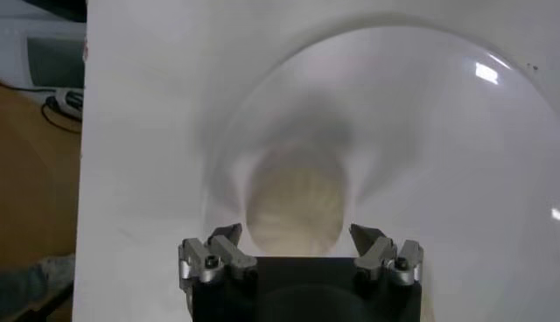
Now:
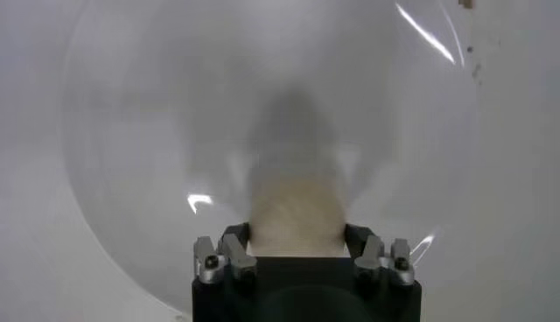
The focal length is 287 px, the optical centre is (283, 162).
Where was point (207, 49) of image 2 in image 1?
[333, 138]
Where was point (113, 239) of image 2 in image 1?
hidden
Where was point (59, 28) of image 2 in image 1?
[208, 107]
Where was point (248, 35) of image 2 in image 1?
[371, 130]
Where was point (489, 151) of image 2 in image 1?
out of view
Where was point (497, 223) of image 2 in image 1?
out of view
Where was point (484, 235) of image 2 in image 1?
out of view
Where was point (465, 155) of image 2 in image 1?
out of view
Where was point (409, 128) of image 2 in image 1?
[513, 230]
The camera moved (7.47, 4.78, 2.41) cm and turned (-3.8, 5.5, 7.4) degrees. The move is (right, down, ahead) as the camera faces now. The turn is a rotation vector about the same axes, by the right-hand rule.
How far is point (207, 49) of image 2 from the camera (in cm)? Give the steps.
In image 1: (333, 138)
Lens distortion: small
With the camera's turn undone = (333, 138) rotated by (3.8, -5.5, -7.4) degrees = (301, 115)
Disparity in x = 301 − 207 = 94 px
Pixels from centre = 301 − 283 = 18 px
Depth = (focal length × move right − pixels from centre × move ahead) / disparity = (287 × 7.47 − 18 × 2.41) / 94 = (2143.89 − 43.38) / 94 = 2100.51 / 94 = 22.3 cm
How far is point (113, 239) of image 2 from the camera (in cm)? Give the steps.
In image 1: hidden, so can't triangulate
Depth ≈ 22.1 cm
